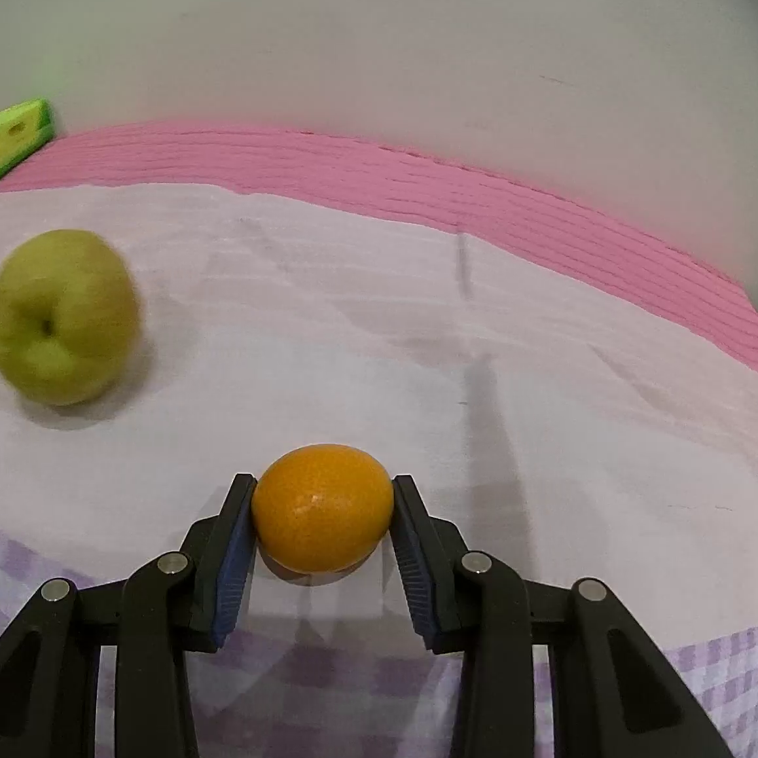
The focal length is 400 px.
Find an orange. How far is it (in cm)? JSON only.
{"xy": [323, 505], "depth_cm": 9.4}
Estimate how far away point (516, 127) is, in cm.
29.2
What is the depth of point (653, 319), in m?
0.229
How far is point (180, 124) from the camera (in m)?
0.341
